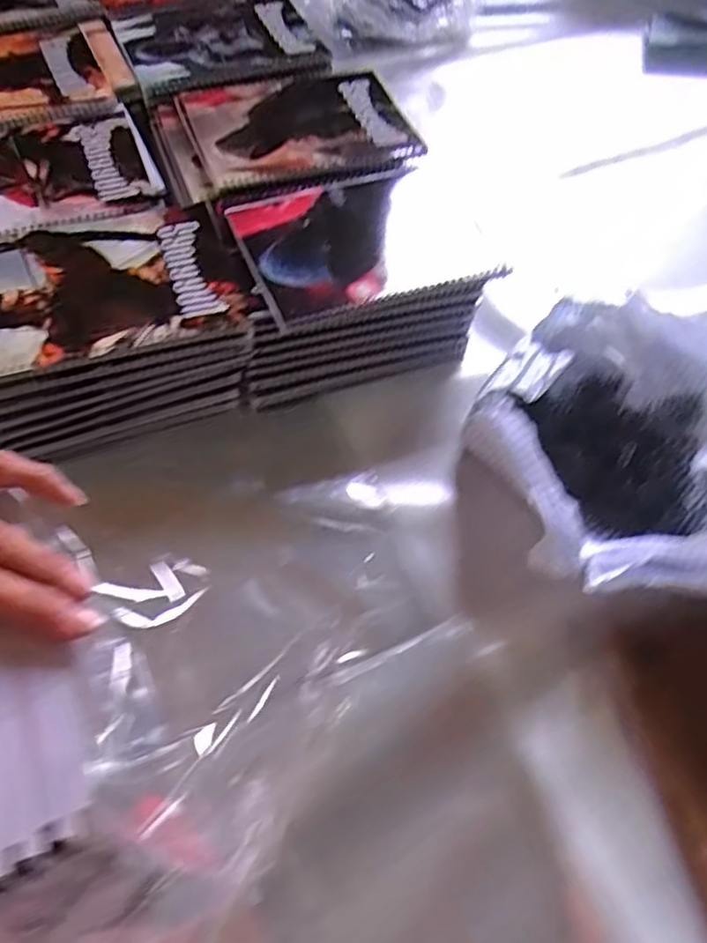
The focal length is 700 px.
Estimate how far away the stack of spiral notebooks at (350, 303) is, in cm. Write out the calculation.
Opposite edges: (253, 328), (509, 266)
True span ≈ 23.1 cm
Span in the image = √((509 - 253)² + (328 - 266)²) = 263 px
Depth = focal length · true span / span in the image = 700 · 23.1 / 263 = 61.5 cm
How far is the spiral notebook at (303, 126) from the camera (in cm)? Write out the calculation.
Opposite edges: (195, 147), (402, 116)
True span ≈ 20.4 cm
Span in the image = √((402 - 195)² + (147 - 116)²) = 209 px
Depth = focal length · true span / span in the image = 700 · 20.4 / 209 = 68.3 cm
